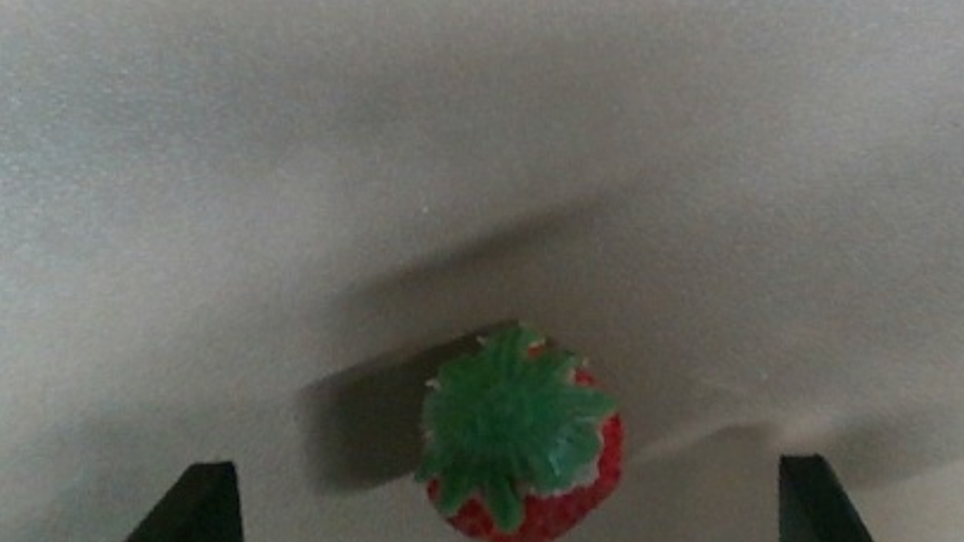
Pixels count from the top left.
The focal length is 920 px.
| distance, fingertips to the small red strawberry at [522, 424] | 0.033m |
